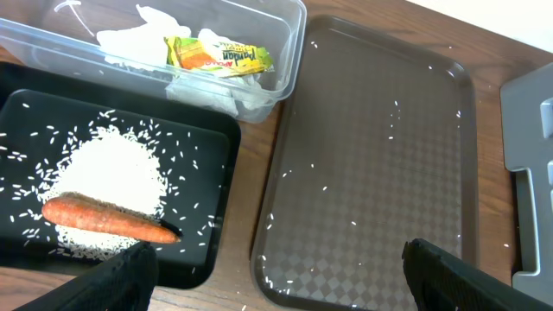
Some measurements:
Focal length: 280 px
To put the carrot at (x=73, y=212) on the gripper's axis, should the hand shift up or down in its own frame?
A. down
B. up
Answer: A. down
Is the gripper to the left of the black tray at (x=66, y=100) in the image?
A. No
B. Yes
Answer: A. No
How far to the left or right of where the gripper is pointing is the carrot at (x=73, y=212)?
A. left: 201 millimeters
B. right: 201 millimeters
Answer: A. left: 201 millimeters
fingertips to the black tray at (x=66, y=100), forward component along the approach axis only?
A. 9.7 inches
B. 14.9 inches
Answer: A. 9.7 inches
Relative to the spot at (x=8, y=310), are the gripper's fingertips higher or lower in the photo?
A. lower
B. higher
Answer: B. higher
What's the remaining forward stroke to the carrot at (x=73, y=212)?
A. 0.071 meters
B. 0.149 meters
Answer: B. 0.149 meters
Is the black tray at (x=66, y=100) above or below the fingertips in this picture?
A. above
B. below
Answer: A. above
